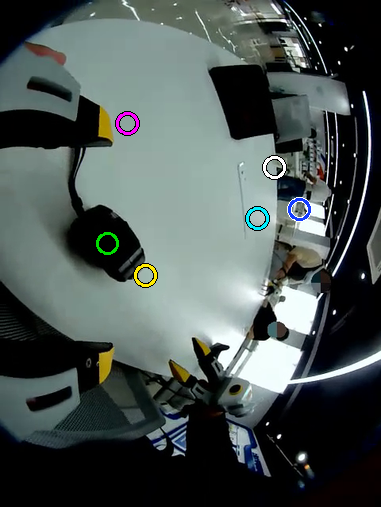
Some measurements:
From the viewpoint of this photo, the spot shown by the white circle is 32.7 inches away.
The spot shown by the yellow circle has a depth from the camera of 11.4 inches.
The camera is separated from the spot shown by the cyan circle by 28.8 inches.
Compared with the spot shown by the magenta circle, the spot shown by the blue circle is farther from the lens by 153.0 inches.
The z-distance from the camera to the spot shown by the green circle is 5.5 inches.
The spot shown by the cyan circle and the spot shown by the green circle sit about 28.7 inches from each other.
